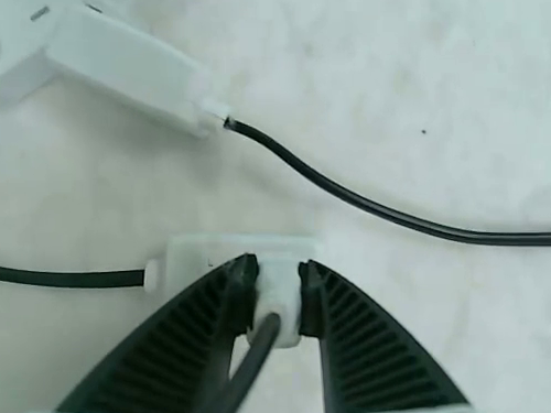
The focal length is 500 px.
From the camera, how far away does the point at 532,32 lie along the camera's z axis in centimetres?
14.8

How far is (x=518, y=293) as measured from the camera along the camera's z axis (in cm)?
14.5

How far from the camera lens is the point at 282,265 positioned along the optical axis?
0.433 ft

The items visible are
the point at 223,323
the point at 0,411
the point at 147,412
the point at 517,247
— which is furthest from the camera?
the point at 0,411

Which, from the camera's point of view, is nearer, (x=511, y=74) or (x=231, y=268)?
(x=231, y=268)

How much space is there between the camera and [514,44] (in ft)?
0.489

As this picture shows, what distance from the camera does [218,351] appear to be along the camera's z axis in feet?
0.338

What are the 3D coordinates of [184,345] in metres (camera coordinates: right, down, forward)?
(-0.018, 0.028, 0.100)

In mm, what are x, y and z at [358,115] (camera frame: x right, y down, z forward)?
(26, -29, 155)

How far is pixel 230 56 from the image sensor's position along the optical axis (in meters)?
0.162

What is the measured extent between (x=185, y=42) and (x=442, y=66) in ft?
0.270

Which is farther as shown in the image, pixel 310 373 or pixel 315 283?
pixel 310 373

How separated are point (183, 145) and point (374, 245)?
0.069 metres

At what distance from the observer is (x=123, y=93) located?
0.146m

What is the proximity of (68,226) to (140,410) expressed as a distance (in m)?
0.100

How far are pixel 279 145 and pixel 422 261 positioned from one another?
0.185ft

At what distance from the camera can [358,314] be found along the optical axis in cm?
10.9
